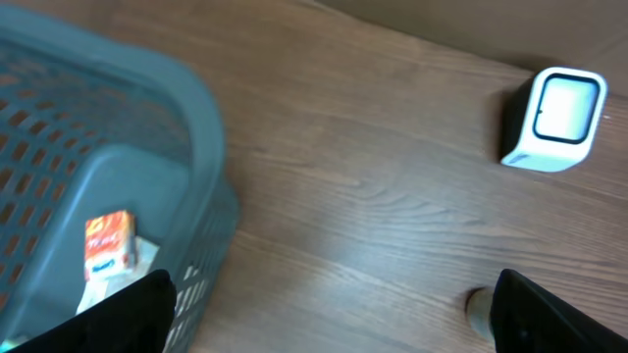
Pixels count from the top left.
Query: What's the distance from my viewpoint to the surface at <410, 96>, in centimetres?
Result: 49.3 centimetres
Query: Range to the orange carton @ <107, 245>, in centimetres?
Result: 38.4 centimetres
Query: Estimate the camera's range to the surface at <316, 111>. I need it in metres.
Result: 0.489 metres
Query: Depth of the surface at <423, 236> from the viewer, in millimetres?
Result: 451 millimetres
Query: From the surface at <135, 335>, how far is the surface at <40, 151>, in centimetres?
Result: 41.4 centimetres
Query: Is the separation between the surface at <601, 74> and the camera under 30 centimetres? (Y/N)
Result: N
